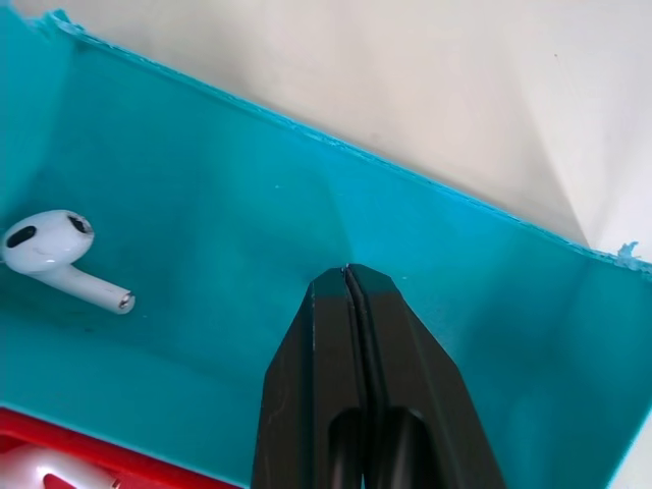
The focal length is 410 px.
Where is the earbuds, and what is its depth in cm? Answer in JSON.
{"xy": [56, 250], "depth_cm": 9.9}
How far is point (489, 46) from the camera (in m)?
0.113
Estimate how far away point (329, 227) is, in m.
0.115
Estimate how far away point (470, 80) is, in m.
0.114
